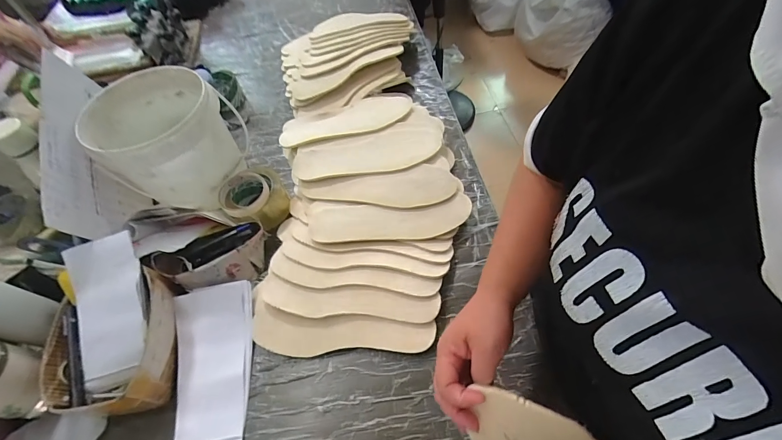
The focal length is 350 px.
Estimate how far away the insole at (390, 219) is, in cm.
58.3
